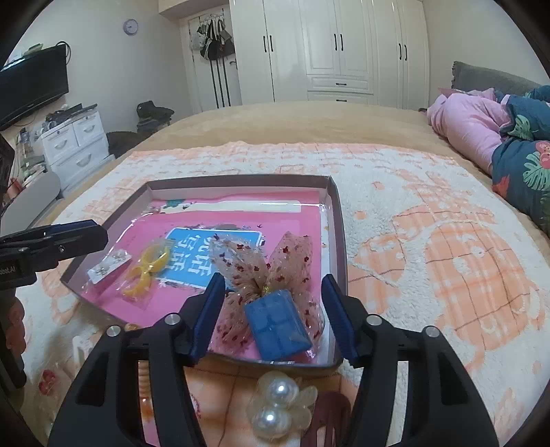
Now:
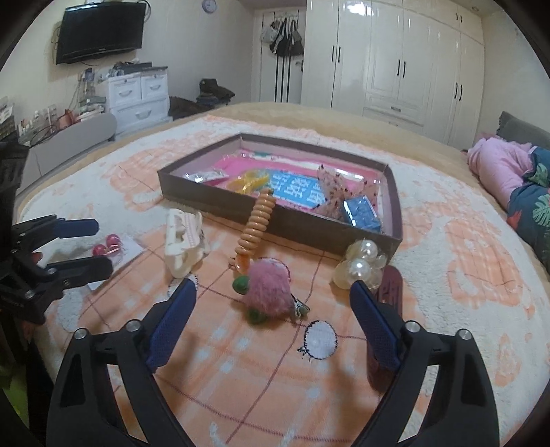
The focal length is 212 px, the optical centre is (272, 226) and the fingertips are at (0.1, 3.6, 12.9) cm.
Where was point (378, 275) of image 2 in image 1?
[305, 415]
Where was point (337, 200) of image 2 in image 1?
[243, 290]
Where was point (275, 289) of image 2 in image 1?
out of view
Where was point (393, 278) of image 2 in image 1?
[332, 408]
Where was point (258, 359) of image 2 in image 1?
out of view
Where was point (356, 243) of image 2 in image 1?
[265, 387]
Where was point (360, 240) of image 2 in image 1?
[269, 382]
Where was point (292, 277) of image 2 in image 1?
[201, 413]
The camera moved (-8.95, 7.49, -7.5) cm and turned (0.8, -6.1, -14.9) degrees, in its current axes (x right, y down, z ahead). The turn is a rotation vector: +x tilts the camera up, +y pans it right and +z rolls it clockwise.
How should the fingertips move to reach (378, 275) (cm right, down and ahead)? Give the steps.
Same point in image 1: (305, 415)
Lens distortion: too large to triangulate
Depth ≈ 15.5 cm
Right of the camera ≈ 8.7 cm
Down from the camera ≈ 4.0 cm
Offset = (right, down, depth) - fingertips = (8.7, 4.0, 15.5) - (0.1, 3.6, 12.9) = (8.6, 0.4, 2.6) cm
Between the fingers? no
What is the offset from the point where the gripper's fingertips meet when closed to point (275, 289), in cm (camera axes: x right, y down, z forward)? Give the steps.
Same point in image 1: out of view, so can't triangulate
Depth ≈ 13.3 cm
Right of the camera = (x - centre x) × depth / focal length = (275 - 272) × 13.3 / 212 = 0.2 cm
Down from the camera = (y - centre y) × depth / focal length = (289 - 226) × 13.3 / 212 = 4.0 cm
Offset = (right, down, depth) - fingertips = (0.2, 4.0, 13.3) - (0.1, 3.6, 12.9) = (0.1, 0.4, 0.4) cm
Between the fingers? yes
